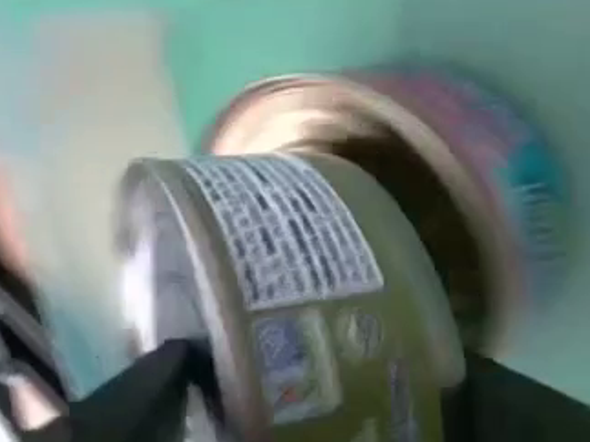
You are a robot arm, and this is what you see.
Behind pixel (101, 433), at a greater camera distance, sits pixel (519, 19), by 6.4 cm.
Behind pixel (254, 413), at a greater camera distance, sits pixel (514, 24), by 5.5 cm.
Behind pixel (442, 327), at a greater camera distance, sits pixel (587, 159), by 4.0 cm.
